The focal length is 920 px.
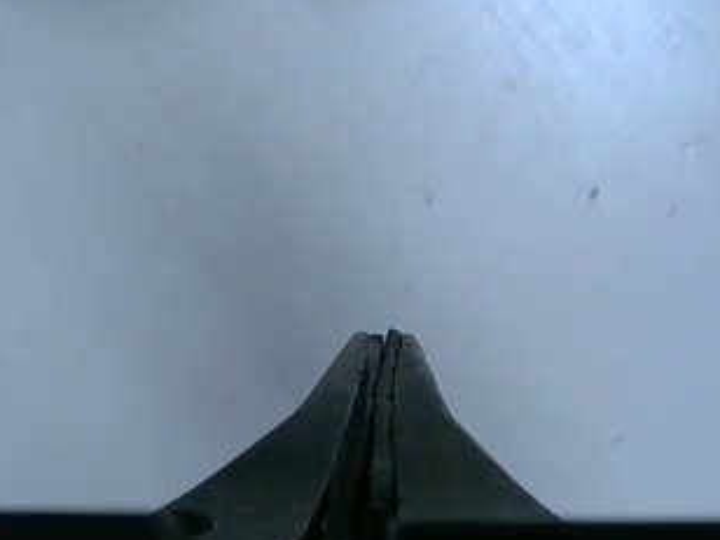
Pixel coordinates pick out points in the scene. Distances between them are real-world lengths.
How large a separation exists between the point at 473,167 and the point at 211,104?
101 mm

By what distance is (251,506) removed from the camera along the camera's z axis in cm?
8.0

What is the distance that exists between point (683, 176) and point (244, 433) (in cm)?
19.9

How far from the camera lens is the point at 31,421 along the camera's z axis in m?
0.380

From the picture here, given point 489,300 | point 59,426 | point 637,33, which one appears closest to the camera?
point 637,33

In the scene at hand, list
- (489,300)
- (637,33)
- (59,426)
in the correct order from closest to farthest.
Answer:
(637,33)
(489,300)
(59,426)

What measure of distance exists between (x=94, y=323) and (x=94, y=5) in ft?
0.400

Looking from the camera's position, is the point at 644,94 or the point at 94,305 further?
the point at 94,305

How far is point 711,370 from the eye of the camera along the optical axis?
13.78 inches

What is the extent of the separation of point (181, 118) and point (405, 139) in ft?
0.279

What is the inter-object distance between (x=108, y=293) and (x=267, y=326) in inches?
2.50

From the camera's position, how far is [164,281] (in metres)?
0.363

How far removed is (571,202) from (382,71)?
0.283 feet

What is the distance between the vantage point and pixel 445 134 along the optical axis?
341 millimetres

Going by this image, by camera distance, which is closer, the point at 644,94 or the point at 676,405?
the point at 644,94

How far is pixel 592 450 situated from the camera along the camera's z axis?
361 mm

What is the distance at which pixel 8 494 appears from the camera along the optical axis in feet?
1.271

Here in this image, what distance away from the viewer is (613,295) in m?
0.348

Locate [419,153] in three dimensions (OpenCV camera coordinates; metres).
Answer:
(0.023, -0.044, 0.344)

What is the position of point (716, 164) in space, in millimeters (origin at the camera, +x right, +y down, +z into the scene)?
(134, -39, 334)

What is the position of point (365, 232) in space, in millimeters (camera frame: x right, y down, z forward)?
(3, -14, 352)

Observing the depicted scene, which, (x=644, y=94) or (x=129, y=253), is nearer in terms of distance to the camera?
(x=644, y=94)

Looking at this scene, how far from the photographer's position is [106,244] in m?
0.362
